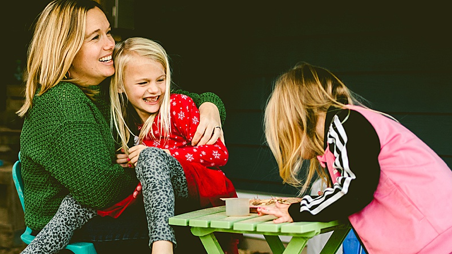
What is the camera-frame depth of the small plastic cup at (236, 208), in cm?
219.3
